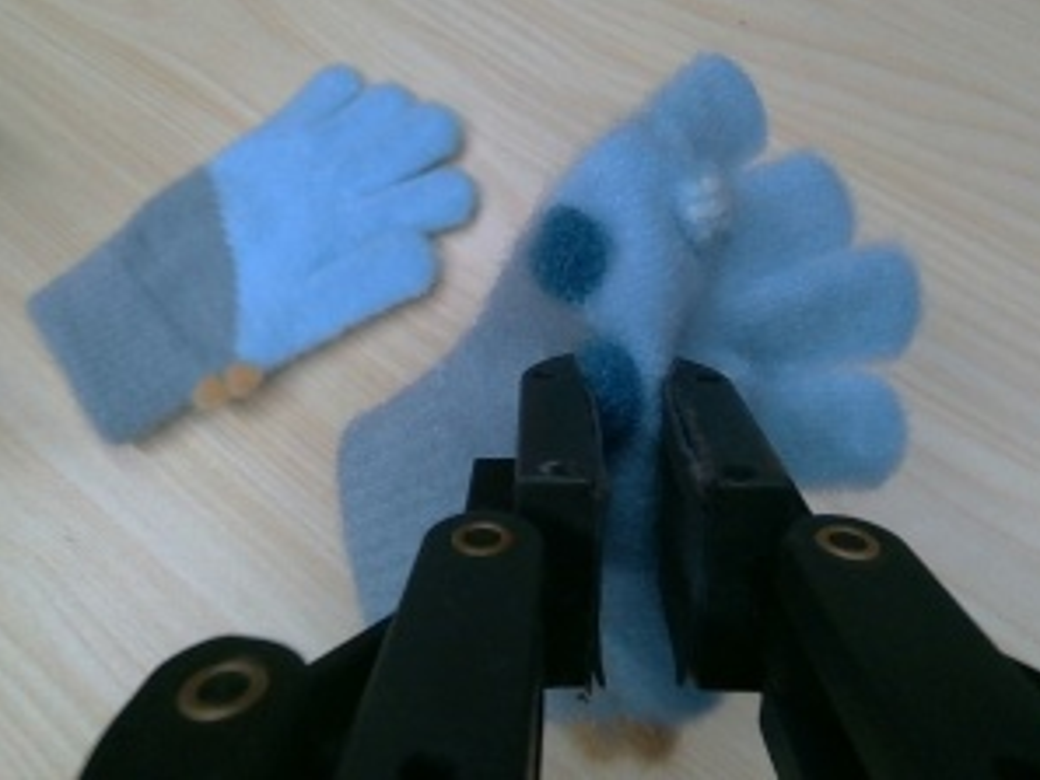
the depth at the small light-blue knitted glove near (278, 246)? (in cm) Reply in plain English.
Seen from the camera, the small light-blue knitted glove near (278, 246) lies at a depth of 22.5 cm.

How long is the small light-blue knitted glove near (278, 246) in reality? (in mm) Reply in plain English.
The length of the small light-blue knitted glove near (278, 246) is about 135 mm.

